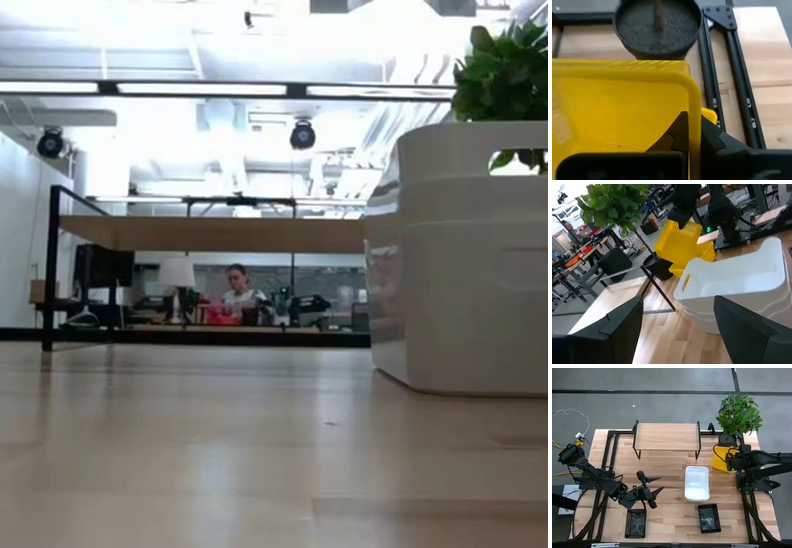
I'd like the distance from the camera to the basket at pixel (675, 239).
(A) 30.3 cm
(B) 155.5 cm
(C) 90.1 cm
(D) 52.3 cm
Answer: (D)
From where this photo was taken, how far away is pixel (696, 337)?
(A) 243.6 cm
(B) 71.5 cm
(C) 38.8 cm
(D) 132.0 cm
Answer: (C)
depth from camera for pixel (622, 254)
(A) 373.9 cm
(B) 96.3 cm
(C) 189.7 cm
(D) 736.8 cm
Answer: (A)
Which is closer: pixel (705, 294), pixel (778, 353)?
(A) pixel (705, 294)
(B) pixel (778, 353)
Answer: (B)
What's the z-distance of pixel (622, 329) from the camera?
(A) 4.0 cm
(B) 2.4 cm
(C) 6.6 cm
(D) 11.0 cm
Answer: (C)
